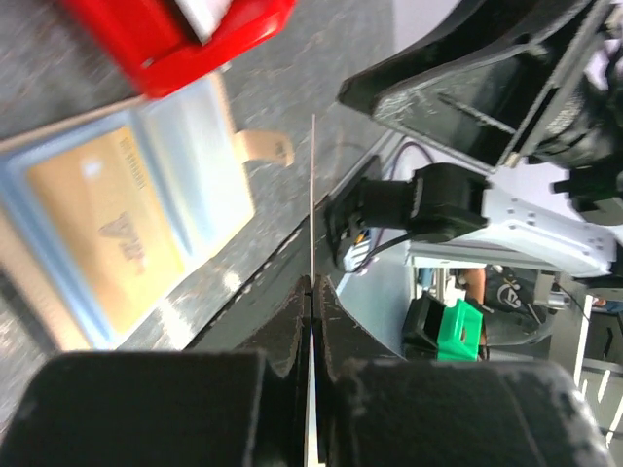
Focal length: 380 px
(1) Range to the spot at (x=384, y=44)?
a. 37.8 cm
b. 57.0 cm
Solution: b
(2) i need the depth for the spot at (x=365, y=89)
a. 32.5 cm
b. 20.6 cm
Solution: b
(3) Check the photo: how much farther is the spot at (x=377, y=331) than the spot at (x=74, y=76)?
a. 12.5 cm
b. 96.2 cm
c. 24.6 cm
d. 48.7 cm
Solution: d
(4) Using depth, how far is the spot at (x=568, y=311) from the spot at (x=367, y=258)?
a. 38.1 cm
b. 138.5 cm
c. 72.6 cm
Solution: c
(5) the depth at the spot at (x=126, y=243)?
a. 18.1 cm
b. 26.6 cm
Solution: a
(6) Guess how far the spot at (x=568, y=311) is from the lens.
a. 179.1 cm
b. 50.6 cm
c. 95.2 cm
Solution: c
